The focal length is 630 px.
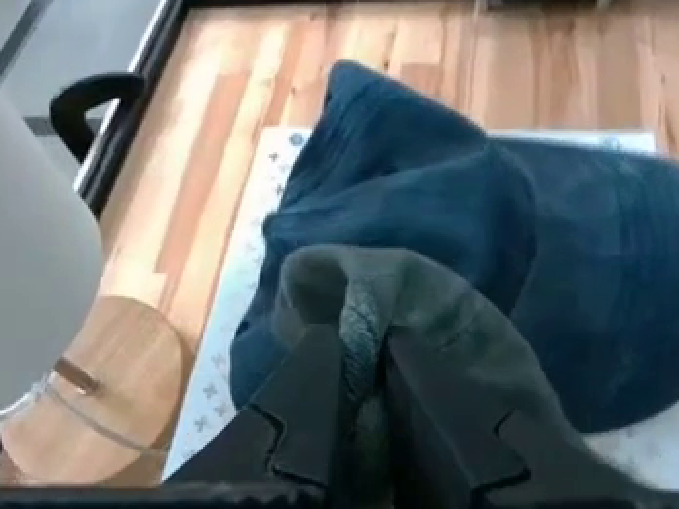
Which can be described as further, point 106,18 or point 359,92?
point 106,18

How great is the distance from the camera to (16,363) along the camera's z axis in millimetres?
264

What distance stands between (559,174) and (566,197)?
0.015m

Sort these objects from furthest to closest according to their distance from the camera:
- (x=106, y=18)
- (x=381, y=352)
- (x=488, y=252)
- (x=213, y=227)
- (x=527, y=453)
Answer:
(x=106, y=18) > (x=213, y=227) > (x=488, y=252) > (x=381, y=352) > (x=527, y=453)

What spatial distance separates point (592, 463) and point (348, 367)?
0.138 ft

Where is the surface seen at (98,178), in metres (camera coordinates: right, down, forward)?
(-0.218, -0.069, 0.557)

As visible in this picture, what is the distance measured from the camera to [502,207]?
0.263 meters

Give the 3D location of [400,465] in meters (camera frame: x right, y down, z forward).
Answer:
(0.008, 0.028, 0.083)

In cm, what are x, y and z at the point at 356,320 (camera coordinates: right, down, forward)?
(0.3, 1.2, 11.4)

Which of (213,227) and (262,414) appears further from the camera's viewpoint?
(213,227)

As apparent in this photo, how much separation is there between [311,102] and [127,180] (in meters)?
0.183

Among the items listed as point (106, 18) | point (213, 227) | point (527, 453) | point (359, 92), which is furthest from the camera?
point (106, 18)

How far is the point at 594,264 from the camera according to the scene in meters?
0.265

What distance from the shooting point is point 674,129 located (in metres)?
0.503

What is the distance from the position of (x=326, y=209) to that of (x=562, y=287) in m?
0.111

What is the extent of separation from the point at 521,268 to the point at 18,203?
8.11 inches

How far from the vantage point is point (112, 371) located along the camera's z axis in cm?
43.3

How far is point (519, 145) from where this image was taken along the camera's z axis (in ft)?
1.037

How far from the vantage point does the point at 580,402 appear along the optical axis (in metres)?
0.260

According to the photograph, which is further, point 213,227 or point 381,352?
point 213,227

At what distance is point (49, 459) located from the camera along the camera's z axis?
407 millimetres

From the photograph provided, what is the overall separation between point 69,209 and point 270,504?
11.11 inches

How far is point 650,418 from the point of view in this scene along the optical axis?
26.1cm
